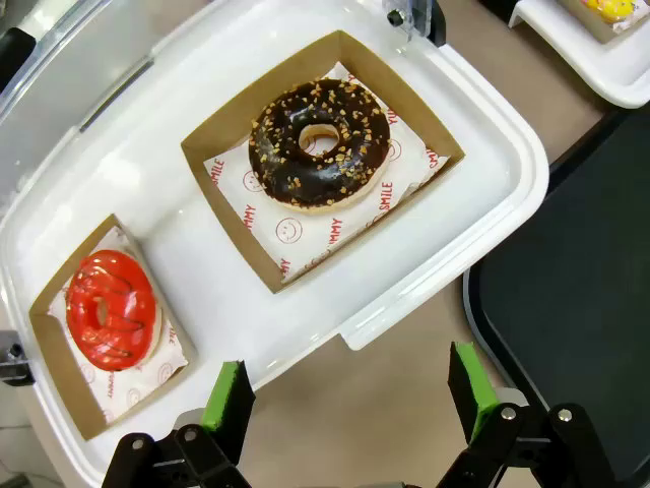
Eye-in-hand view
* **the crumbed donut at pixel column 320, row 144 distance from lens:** 23.1 centimetres
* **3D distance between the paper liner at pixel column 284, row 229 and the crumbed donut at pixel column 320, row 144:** 6.0 centimetres
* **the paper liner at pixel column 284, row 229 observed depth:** 23.8 centimetres
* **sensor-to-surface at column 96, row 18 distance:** 19.0 centimetres
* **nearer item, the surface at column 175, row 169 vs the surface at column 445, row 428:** the surface at column 445, row 428
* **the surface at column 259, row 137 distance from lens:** 22.2 centimetres
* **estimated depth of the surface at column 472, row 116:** 22.0 centimetres
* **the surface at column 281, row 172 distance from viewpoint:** 21.5 centimetres
